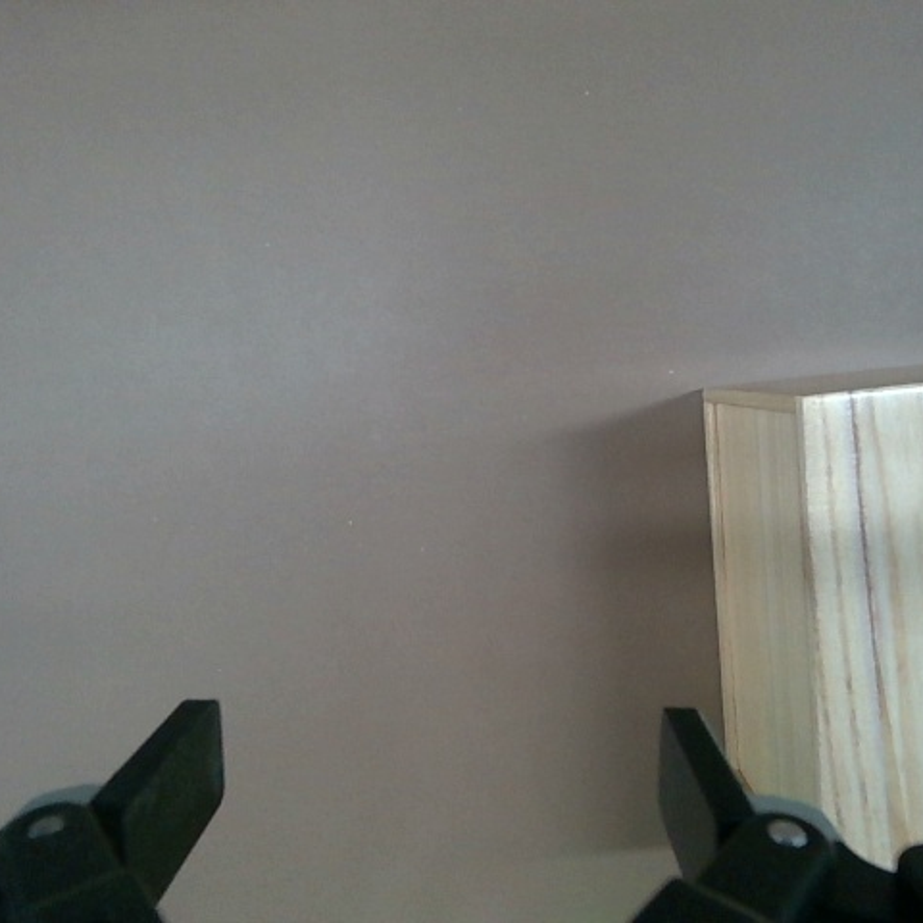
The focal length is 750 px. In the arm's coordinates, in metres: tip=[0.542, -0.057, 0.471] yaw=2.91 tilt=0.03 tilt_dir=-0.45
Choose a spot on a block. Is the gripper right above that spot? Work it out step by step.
Block: pixel (902, 514)
Spot straight below the gripper: (493, 496)
Offset right in the picture: about 0.239 m
Offset up in the picture: about 0.010 m (as if seen from straight overhead; perspective puts the point's pixel below the landing spot)
Picture right, in the arm's axes = (cos(yaw), sin(yaw)) = (cos(2.91), sin(2.91)) = (-0.973, 0.230)
Picture up, in the arm's axes = (-sin(yaw), cos(yaw)) = (-0.230, -0.973)
Move = offset right * picture right + offset up * picture up = 0.239 * (-0.973, 0.230) + 0.010 * (-0.230, -0.973) = (-0.235, 0.045) m
New position = tip + move = (0.542, -0.057) + (-0.235, 0.045) = (0.307, -0.012) m
Distance to move = sqrt((-0.235)^2 + 0.045^2) = 0.239 m
Lined up (within 0.02 m)? 0.239 >= 0.02, so no
